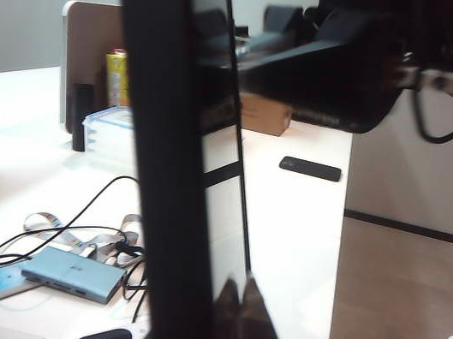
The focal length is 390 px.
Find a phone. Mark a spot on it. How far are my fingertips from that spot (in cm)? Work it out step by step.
Where the fingertips would meet: pixel (220, 294), depth ≈ 9.5 cm
Phone: pixel (320, 171), depth ≈ 105.7 cm
Forward = object depth − fingertip depth = 105.7 − 9.5 = 96.2 cm
Right of the fingertips ≈ 17.9 cm
Down from the fingertips ≈ 5.1 cm
Total distance = √(forward² + right² + down²) = √(96.2² + 17.9² + 5.1²) = 98.0 cm
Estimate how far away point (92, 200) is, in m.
0.737
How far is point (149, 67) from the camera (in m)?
0.094
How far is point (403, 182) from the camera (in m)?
2.274
